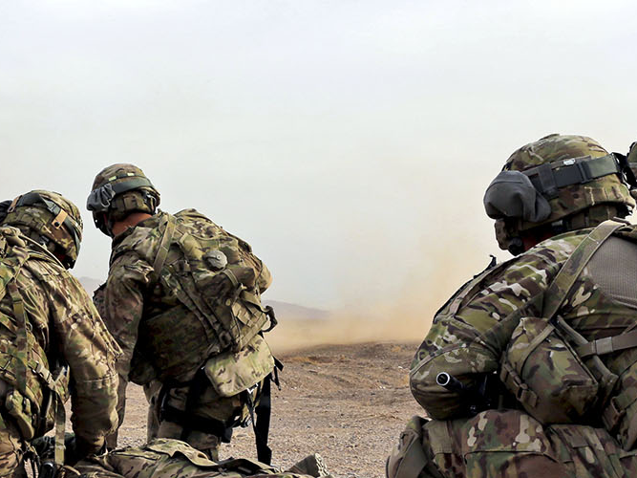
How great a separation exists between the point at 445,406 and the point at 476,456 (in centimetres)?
16

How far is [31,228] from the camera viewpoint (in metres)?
4.98

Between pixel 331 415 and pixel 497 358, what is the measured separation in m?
8.36

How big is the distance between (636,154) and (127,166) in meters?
3.00

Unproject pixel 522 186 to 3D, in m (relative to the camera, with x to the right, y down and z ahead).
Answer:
(0.65, -0.17, 3.22)

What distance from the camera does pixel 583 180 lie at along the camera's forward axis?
3246 mm

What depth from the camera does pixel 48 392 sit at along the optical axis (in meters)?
4.52

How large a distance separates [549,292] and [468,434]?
46 centimetres

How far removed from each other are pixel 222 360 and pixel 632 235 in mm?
3369

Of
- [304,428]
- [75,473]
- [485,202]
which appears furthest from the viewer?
[304,428]

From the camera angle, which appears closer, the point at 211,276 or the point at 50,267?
the point at 50,267

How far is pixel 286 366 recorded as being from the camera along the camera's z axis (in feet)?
53.1

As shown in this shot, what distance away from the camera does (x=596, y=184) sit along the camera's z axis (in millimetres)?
3280

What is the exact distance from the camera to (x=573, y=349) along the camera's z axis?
2705mm

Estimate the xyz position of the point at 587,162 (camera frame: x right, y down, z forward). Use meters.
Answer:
(0.86, -0.25, 3.26)

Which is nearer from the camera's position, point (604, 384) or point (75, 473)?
point (604, 384)

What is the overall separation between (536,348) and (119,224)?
3844 millimetres

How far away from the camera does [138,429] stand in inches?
358

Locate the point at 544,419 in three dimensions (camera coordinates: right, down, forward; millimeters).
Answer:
(608, 488, 2734)

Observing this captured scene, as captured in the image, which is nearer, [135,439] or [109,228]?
[109,228]

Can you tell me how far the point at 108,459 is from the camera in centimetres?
433

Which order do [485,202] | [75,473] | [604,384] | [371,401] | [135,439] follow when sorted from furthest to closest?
1. [371,401]
2. [135,439]
3. [75,473]
4. [485,202]
5. [604,384]

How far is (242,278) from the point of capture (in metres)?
5.90
